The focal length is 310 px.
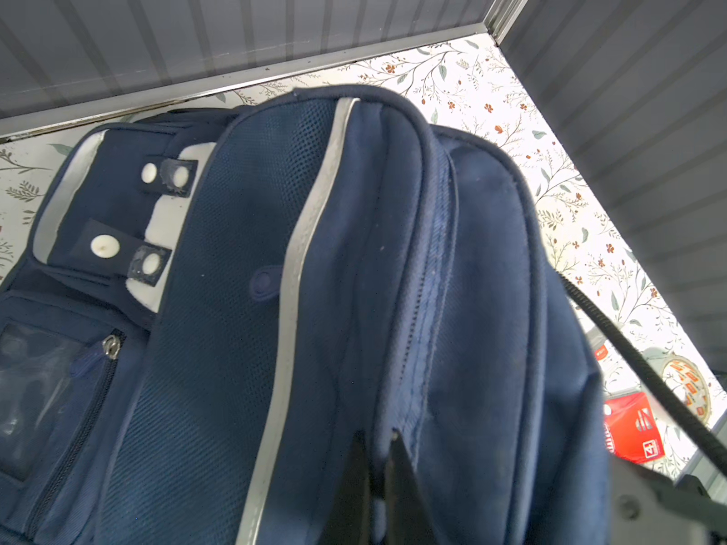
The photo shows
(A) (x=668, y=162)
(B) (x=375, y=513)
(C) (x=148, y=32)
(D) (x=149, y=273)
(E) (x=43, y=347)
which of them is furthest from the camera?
(A) (x=668, y=162)

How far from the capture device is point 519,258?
0.097 metres

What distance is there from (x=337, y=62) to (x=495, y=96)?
0.888 ft

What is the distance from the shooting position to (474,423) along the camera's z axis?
9.3 cm

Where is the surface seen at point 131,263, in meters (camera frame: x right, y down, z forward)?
(-0.150, -0.005, 0.203)

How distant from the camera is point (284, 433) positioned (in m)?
0.116

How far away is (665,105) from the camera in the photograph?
1.421ft

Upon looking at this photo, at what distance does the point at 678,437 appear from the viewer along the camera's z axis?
0.415 metres

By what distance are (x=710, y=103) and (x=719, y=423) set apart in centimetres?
43.4

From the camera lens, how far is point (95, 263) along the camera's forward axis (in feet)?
0.699

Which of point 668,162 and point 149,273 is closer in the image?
point 149,273

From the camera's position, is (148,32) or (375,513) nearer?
(375,513)

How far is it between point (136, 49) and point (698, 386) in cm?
84.1

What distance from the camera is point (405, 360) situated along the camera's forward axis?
85 mm

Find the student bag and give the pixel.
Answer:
[230,292]

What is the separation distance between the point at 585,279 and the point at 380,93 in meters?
0.476

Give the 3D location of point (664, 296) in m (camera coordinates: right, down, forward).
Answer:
(0.541, 0.041, 0.528)

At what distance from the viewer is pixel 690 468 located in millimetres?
407
